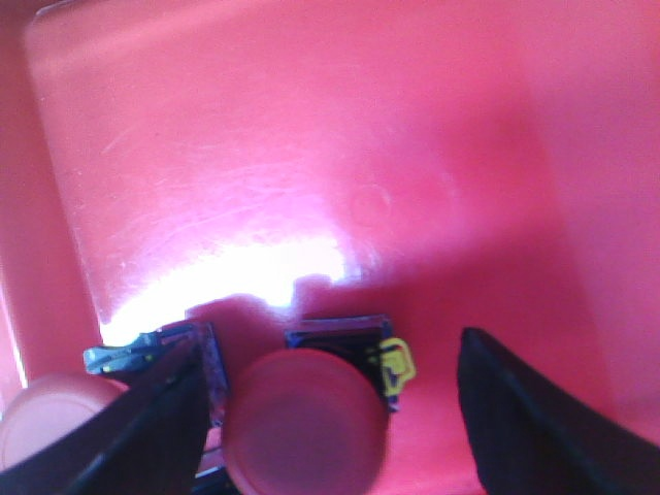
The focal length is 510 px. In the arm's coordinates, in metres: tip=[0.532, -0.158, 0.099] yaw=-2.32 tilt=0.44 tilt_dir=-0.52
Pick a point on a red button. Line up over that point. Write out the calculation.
Red button: pixel (303, 421)
Where the gripper would land: (339, 374)
Error right in the picture ≈ -0.008 m
Error up in the picture ≈ -0.009 m
Picture right, in the arm's axes = (cos(yaw), sin(yaw)) = (cos(-2.32), sin(-2.32)) = (-0.681, -0.732)
Picture up, in the arm's axes = (-sin(yaw), cos(yaw)) = (0.732, -0.681)
Move = error right × picture right + error up × picture up = -0.008 × (-0.681, -0.732) + (-0.009) × (0.732, -0.681) = (-0.001, 0.012) m
Target = tip + move = (0.532, -0.158) + (-0.001, 0.012) = (0.531, -0.146) m
Length of the move = √((-0.001)² + 0.012²) = 0.012 m
Lined up already (within 0.02 m)? 0.012 < 0.02, so yes
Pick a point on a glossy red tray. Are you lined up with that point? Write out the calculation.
Glossy red tray: pixel (310, 156)
Where the gripper would land: (339, 374)
Error right in the picture ≈ -0.016 m
Error up in the picture ≈ 0.067 m
Picture right, in the arm's axes = (cos(yaw), sin(yaw)) = (cos(-2.32), sin(-2.32)) = (-0.681, -0.732)
Picture up, in the arm's axes = (-sin(yaw), cos(yaw)) = (0.732, -0.681)
Move = error right × picture right + error up × picture up = -0.016 × (-0.681, -0.732) + 0.067 × (0.732, -0.681) = (0.060, -0.034) m
Target = tip + move = (0.532, -0.158) + (0.060, -0.034) = (0.592, -0.192) m
Length of the move = √(0.060² + (-0.034)²) = 0.069 m
Lined up (within 0.02 m)? 0.069 ≥ 0.02, so no
